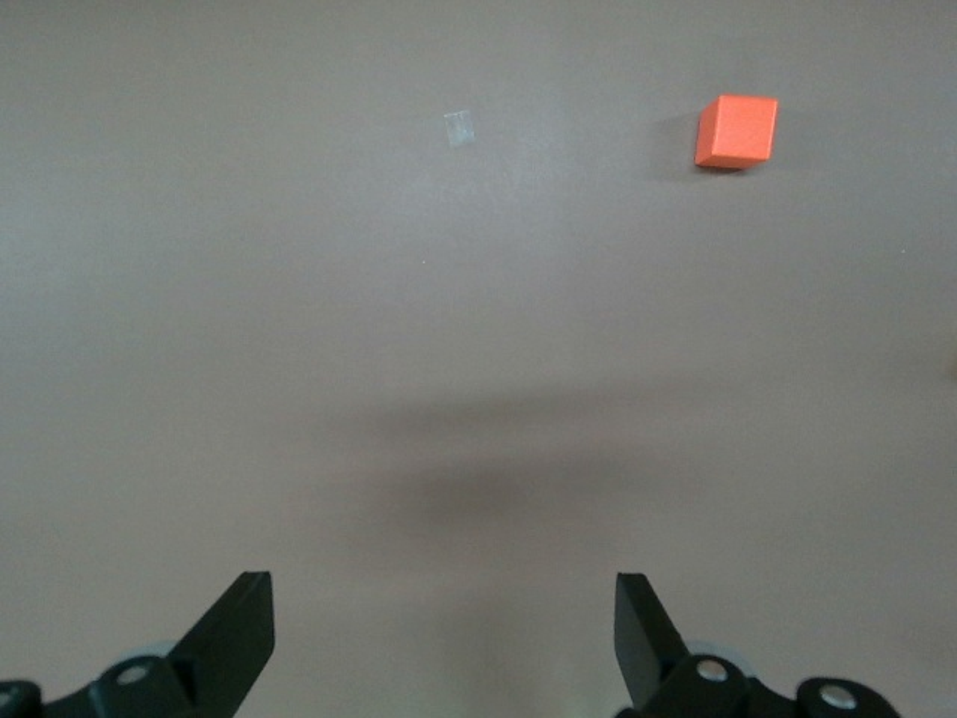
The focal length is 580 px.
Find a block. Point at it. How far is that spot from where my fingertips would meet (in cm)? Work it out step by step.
Where the fingertips would meet: at (446, 584), depth ≈ 16.4 cm
Block: at (736, 127), depth ≈ 48.5 cm
Ahead = object depth − fingertip depth = 48.5 − 16.4 = 32.1 cm
Right of the fingertips ≈ 22.4 cm
Down from the fingertips ≈ -26.2 cm
Distance = √(ahead² + right² + down²) = √(32.1² + 22.4² + (-26.2)²) = 47.1 cm
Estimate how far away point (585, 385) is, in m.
0.573
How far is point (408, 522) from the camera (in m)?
0.606
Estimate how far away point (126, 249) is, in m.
0.568
